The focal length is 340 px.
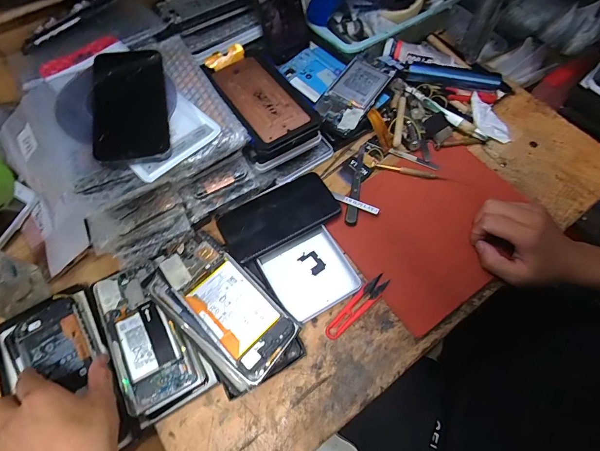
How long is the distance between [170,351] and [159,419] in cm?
6.8

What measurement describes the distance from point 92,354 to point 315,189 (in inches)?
13.03

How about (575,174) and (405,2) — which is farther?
(405,2)

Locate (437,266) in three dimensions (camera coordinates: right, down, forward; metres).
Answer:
(0.175, 0.051, 0.429)

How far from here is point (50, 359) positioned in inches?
14.73

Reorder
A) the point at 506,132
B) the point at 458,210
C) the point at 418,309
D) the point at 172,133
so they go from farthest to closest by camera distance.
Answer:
the point at 506,132 → the point at 458,210 → the point at 418,309 → the point at 172,133

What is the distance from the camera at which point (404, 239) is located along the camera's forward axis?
1.458ft

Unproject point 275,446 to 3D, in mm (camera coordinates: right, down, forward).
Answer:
(-26, 231, 354)

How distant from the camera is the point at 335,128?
18.39 inches

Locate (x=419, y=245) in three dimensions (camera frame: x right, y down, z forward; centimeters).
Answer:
(15.6, 2.6, 44.1)

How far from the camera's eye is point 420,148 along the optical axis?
498mm

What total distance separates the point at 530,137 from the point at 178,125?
497 mm

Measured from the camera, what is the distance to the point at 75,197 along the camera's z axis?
0.33 m

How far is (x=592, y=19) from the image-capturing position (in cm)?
67.9

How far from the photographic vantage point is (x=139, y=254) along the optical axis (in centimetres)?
41.4

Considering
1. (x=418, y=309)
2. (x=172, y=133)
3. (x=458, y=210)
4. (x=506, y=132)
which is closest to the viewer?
(x=172, y=133)

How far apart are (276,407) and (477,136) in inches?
18.00

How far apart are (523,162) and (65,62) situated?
23.92 inches

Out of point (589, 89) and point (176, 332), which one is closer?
point (176, 332)

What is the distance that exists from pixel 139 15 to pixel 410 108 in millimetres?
403

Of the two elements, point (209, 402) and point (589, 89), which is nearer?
point (209, 402)

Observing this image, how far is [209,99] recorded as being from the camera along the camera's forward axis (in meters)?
0.38

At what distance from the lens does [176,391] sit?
36.2cm
